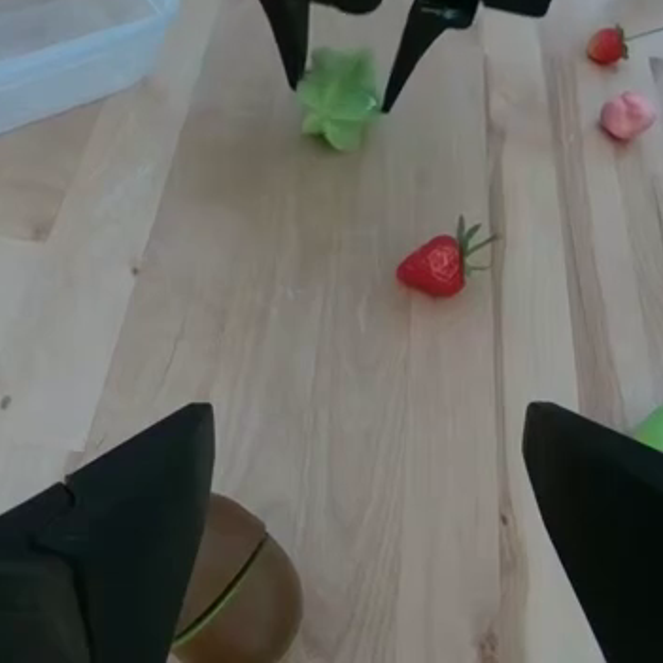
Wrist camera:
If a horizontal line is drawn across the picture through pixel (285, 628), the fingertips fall above it.
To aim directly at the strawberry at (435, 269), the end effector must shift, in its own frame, down.
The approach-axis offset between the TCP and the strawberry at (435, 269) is 206 millimetres.
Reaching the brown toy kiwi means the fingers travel 36 millimetres to the left, 101 millimetres down and 63 millimetres forward.
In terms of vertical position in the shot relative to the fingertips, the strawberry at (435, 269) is further up.
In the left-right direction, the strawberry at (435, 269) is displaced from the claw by 48 millimetres to the right.
